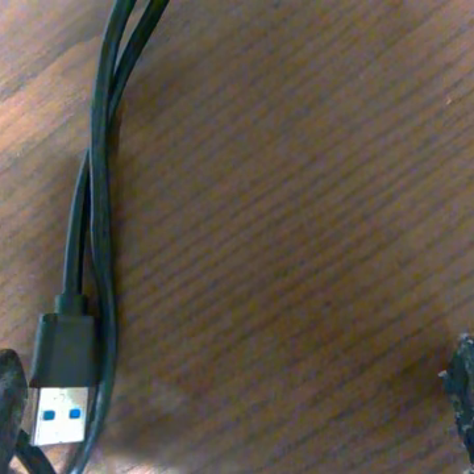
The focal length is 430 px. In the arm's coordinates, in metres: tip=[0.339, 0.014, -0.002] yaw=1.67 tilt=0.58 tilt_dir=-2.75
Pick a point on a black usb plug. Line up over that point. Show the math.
Black usb plug: pixel (63, 369)
Where the gripper would land: (235, 381)
Gap right in the picture ≈ -0.042 m
Gap up in the picture ≈ 0.003 m
Picture right, in the arm's axes = (cos(yaw), sin(yaw)) = (cos(1.67), sin(1.67)) = (-0.099, 0.995)
Picture up, in the arm's axes = (-sin(yaw), cos(yaw)) = (-0.995, -0.099)
Move = gap right × picture right + gap up × picture up = -0.042 × (-0.099, 0.995) + 0.003 × (-0.995, -0.099) = (0.001, -0.042) m
New position = tip + move = (0.339, 0.014) + (0.001, -0.042) = (0.340, -0.028) m
Length of the move = √(0.001² + (-0.042)²) = 0.042 m
Lined up before moving (within 0.02 m)? 0.042 ≥ 0.02, so no
